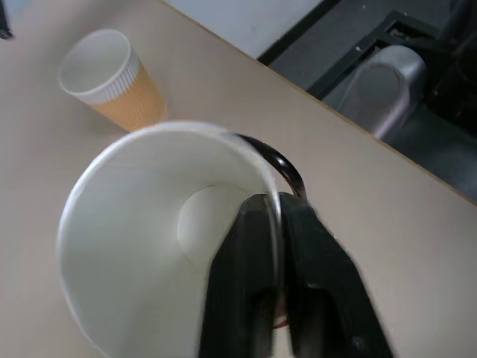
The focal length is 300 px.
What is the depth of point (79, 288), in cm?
9.4
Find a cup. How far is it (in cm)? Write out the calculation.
Position in the image: (130, 89)
Edges: (84, 102), (143, 67)
Size in the image = sqrt((143 - 84)^2 + (102 - 67)^2) = 69 px
True size: about 6.1 cm
Distance = focal length * true size / size in the image = 300 * 6.1 / 69 = 26.5 cm
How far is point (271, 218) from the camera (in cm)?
7.4
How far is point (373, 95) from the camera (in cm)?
40.1
